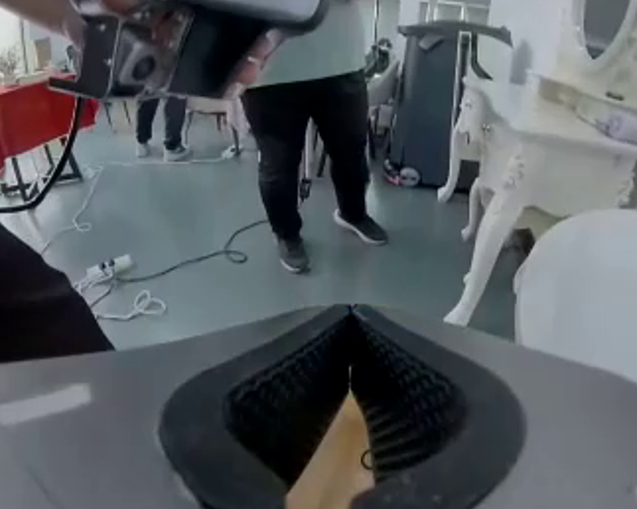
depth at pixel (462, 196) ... 5.8 feet.
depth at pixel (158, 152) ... 7.4 feet.
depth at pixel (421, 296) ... 3.9 feet.
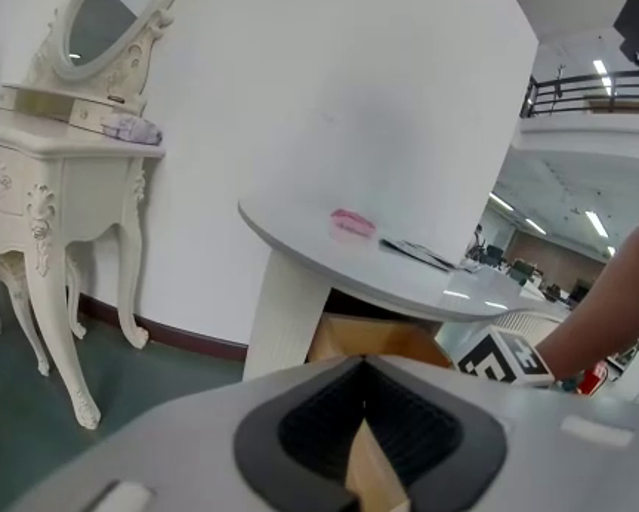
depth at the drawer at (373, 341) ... 1.3 feet.
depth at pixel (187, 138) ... 2.1 feet.
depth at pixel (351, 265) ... 0.7 feet.
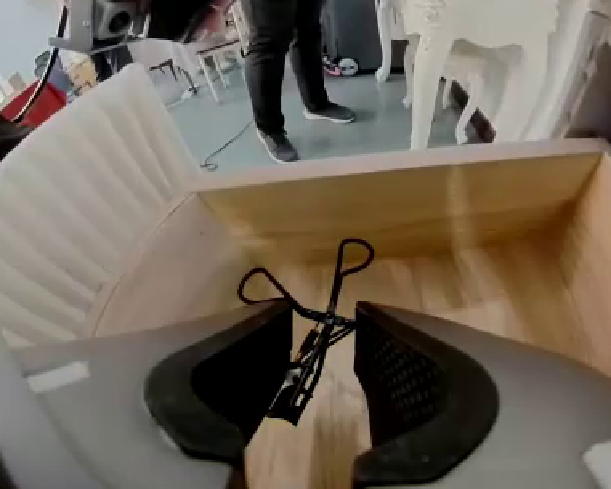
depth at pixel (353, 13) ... 3.5 feet.
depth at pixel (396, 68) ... 4.4 feet.
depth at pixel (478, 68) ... 2.0 feet.
